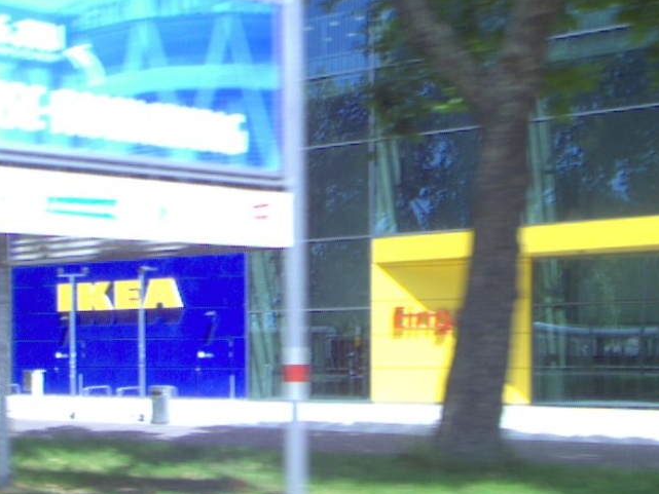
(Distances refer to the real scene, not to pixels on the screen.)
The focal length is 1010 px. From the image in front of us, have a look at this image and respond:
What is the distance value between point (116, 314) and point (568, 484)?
28.4m

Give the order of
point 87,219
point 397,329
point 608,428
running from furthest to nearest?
point 397,329, point 608,428, point 87,219

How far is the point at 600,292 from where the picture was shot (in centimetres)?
3081

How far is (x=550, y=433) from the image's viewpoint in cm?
2352

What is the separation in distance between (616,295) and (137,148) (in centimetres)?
2465

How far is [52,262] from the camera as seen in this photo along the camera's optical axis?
9.96 m

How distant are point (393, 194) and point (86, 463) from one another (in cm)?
4231

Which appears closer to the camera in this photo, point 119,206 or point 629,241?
point 119,206

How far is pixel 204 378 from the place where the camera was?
116 ft

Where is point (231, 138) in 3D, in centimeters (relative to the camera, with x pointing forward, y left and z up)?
(867, 84, 88)

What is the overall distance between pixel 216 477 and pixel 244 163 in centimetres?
402

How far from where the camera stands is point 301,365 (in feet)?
30.2

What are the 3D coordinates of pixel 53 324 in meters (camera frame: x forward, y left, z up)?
(38.51, 10.79, -2.84)

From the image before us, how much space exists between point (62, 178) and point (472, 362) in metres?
6.05

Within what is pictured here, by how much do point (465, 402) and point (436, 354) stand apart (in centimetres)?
2025

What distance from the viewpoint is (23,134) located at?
7454mm

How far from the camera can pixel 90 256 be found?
9.81 m

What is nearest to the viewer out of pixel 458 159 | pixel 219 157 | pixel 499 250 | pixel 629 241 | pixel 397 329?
pixel 219 157

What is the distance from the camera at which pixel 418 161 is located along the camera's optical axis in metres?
53.4

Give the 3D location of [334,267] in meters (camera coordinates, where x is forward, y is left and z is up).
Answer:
(54.82, -0.19, -1.11)

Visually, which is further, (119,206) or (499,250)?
(499,250)

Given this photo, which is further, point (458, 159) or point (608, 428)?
point (458, 159)

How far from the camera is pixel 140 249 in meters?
9.64
